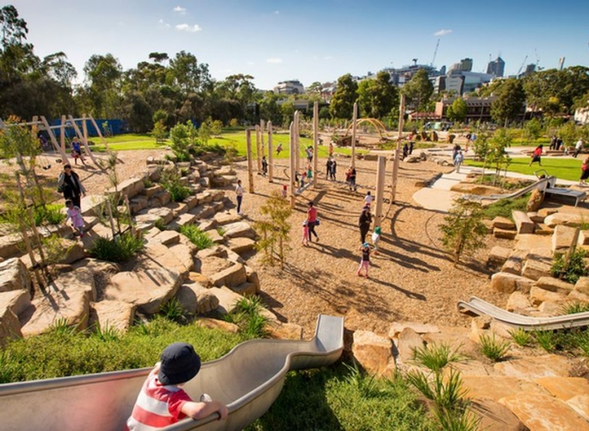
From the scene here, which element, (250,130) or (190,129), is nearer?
(250,130)

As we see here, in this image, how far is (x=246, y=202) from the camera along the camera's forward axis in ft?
48.8

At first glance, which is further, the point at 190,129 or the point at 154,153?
the point at 190,129

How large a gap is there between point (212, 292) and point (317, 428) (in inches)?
140

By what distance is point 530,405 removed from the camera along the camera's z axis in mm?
3244

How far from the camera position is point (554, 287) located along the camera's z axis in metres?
6.78

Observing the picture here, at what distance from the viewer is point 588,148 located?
25172 millimetres

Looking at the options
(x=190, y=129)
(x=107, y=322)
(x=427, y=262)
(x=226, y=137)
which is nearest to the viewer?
(x=107, y=322)

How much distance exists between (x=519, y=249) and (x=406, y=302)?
162 inches

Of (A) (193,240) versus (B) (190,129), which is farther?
(B) (190,129)

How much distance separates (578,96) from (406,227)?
62566 millimetres

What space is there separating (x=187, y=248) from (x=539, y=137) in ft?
136

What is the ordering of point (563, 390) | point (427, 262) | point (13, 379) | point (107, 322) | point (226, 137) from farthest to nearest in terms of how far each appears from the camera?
point (226, 137) → point (427, 262) → point (107, 322) → point (563, 390) → point (13, 379)

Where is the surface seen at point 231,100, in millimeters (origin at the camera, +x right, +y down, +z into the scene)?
(-10573, -19205, 53438)

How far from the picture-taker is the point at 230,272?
750 centimetres

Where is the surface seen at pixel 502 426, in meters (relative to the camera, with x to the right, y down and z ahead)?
(1.91, 1.94, 2.95)

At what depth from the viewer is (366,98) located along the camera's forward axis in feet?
173

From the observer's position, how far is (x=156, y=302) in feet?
17.5

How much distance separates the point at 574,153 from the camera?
23.7m

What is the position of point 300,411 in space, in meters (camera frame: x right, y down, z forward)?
(0.06, 2.14, 3.49)

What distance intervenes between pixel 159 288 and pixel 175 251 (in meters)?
2.53

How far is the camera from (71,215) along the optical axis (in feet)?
23.3

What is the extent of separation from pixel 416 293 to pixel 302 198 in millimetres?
8334
